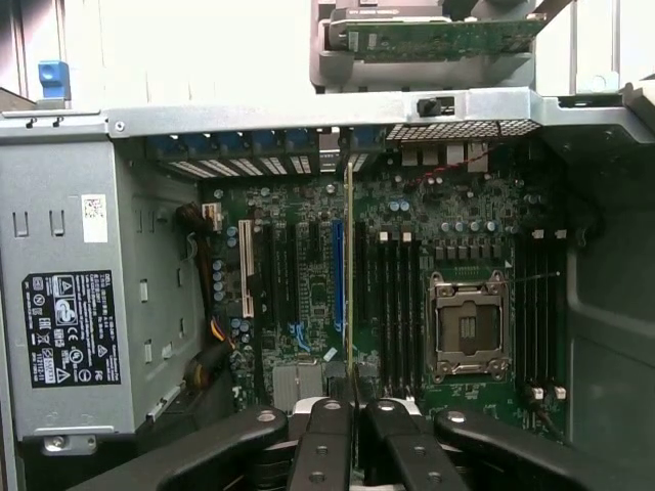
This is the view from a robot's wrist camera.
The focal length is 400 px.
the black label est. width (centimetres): 4.9
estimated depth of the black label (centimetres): 22.2
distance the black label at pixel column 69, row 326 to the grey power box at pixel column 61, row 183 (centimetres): 7.9
